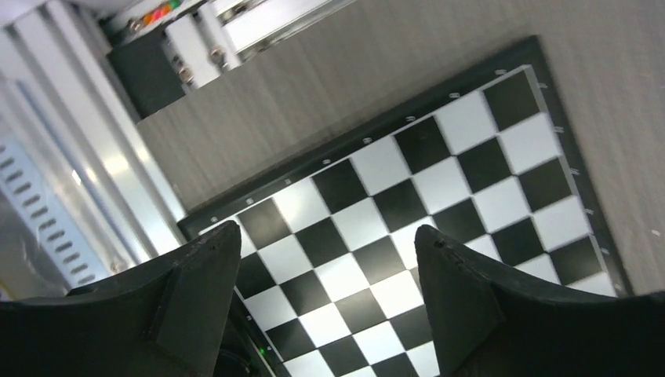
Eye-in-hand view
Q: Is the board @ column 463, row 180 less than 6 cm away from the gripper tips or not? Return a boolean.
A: False
